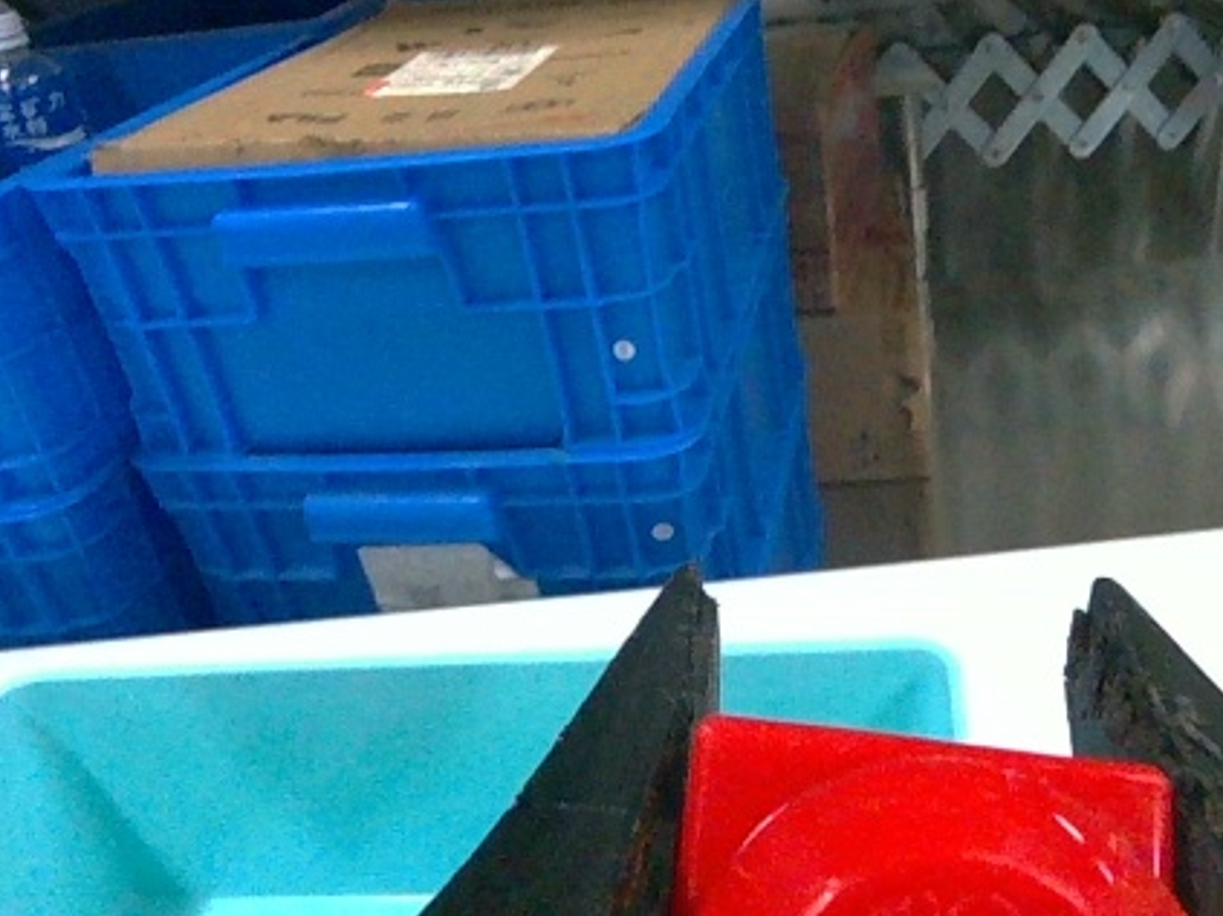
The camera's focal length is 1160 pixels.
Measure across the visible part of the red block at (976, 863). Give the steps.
Actual span ≈ 3.2 cm
Endpoints: (683, 863), (1172, 863)
Apparent span = 1172 - 683 = 489 px
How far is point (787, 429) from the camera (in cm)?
89.5
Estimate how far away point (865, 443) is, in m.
1.06
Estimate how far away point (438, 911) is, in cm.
6.4
